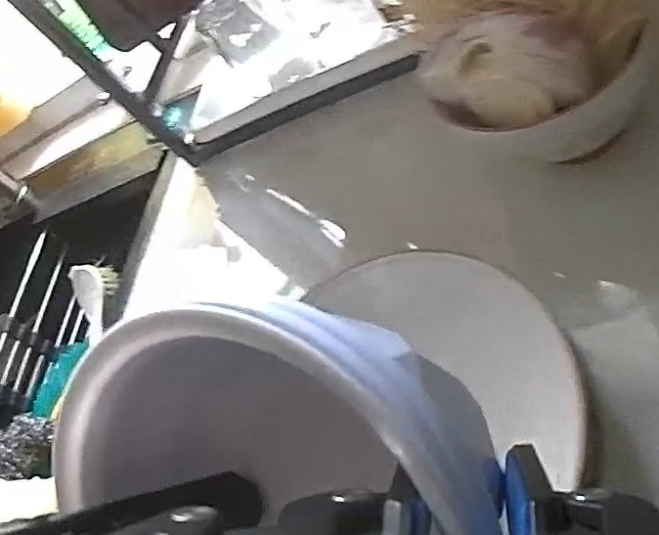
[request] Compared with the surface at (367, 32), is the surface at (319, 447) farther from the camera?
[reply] No
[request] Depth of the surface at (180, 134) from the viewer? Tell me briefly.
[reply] About 23.6 inches.
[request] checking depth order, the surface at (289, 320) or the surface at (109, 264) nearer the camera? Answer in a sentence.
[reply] The surface at (289, 320) is closest.
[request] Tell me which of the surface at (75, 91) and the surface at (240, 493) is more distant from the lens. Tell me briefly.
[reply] the surface at (75, 91)
